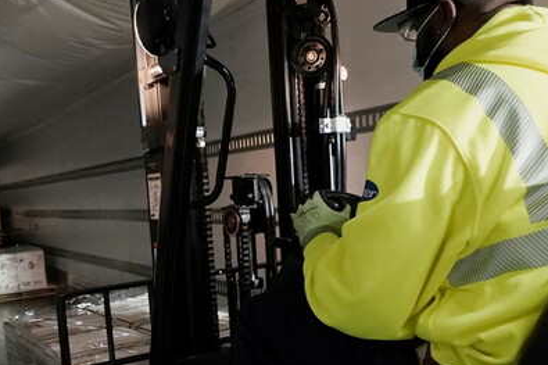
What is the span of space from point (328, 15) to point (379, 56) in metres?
1.76

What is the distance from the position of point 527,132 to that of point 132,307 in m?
3.09

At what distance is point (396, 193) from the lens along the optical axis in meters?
1.33

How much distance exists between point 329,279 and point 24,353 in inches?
96.4

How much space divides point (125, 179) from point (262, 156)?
161 inches

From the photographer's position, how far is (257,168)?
5.82 metres

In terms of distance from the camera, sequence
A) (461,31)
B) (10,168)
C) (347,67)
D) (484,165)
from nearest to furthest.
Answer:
(484,165), (461,31), (347,67), (10,168)

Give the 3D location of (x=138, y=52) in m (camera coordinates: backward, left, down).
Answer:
(-2.77, 0.58, -0.54)

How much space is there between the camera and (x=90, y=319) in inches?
139

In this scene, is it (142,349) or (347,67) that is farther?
(347,67)

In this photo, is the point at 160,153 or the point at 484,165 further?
the point at 160,153

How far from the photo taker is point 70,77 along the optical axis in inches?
304

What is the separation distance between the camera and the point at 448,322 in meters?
1.37

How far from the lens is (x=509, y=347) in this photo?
1338 mm

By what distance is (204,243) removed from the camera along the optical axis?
2.53m

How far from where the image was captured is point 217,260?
5.71 meters

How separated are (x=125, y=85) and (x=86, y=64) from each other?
1707mm

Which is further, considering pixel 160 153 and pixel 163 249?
pixel 160 153

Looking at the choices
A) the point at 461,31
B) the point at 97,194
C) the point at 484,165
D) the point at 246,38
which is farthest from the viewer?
the point at 97,194

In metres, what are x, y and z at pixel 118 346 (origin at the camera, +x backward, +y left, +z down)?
(-3.04, 0.76, 0.80)

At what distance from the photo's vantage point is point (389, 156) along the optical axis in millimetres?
1374

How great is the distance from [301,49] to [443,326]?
1.62 m

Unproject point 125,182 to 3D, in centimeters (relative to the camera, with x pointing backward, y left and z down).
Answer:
(-928, 217, 1)
